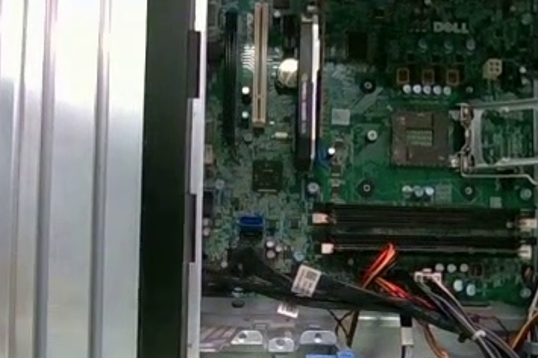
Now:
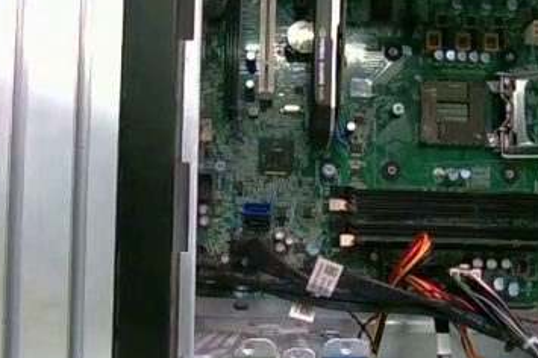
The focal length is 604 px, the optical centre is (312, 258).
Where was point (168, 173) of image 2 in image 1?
[180, 203]
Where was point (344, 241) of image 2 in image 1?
[325, 249]
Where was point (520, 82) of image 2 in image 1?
[477, 112]
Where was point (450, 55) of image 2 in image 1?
[417, 88]
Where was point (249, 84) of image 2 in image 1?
[244, 114]
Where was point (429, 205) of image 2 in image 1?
[399, 218]
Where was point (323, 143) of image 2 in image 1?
[306, 166]
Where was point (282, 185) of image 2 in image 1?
[273, 201]
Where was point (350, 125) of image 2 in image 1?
[331, 149]
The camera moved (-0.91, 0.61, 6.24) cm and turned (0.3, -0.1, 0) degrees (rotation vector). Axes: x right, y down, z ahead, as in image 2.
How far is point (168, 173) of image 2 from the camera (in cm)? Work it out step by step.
In image 1: (180, 203)
Lens distortion: small
Corrected for the turn = (180, 203) rotated by (-0.3, 0.1, 0) degrees = (181, 206)
Shift in y = 206 − 173 = 33 px
Pixels from centre = 206 − 258 = -52 px
Depth = (focal length × move down − pixels from centre × move ahead) ÷ shift = (604 × 0.61 − (-52) × 6.24) ÷ 33 = (368.44 − (-324.48)) ÷ 33 = 692.92 ÷ 33 = 21.0 cm
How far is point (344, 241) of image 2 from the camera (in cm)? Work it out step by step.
In image 1: (325, 249)
Lens distortion: small
Corrected for the turn = (325, 249) rotated by (-0.3, 0.1, 0) degrees = (326, 252)
Shift in x = 326 − 344 = -18 px
Pixels from centre = 326 − 312 = 14 px
Depth = (focal length × move right − pixels from centre × move ahead) ÷ shift = (604 × (-0.91) − 14 × 6.24) ÷ (-18) = (-549.64 − 87.36) ÷ (-18) = -637 ÷ (-18) = 35.4 cm
